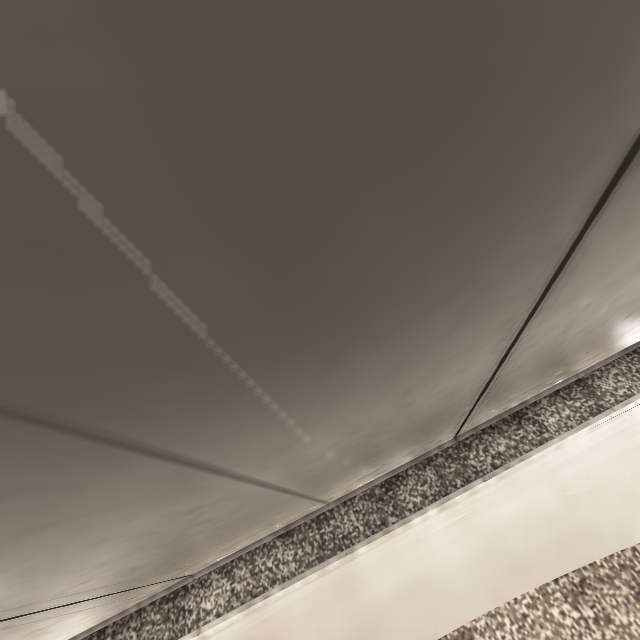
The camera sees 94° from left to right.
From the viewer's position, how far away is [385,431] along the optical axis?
0.40 meters

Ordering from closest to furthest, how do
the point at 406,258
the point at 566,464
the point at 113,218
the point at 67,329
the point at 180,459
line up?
the point at 566,464 → the point at 113,218 → the point at 67,329 → the point at 406,258 → the point at 180,459

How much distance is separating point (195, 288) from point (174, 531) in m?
0.37

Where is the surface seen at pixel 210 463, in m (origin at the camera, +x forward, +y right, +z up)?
(0.247, -0.091, -0.119)

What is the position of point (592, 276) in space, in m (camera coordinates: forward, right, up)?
(0.276, 0.252, 0.040)

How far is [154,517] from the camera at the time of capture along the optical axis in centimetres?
29.0

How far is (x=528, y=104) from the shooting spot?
11.4cm

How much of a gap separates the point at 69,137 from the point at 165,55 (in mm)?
30

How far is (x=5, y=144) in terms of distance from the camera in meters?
0.07

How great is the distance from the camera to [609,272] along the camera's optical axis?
28.7cm

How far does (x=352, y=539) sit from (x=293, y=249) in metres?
0.71

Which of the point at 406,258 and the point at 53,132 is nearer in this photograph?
the point at 53,132

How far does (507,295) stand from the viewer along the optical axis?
23.4 cm

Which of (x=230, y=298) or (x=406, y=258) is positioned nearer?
(x=230, y=298)

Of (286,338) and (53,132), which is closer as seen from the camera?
(53,132)

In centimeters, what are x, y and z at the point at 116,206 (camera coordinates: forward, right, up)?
(8.5, -5.8, 3.2)

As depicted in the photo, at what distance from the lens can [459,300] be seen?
0.685 ft

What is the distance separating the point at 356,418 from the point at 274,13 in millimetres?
301

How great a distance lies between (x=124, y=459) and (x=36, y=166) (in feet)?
0.59

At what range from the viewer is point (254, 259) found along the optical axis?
0.384 feet

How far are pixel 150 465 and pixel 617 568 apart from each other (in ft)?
2.60

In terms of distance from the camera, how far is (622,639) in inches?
19.01

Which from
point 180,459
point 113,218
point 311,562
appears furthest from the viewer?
point 311,562
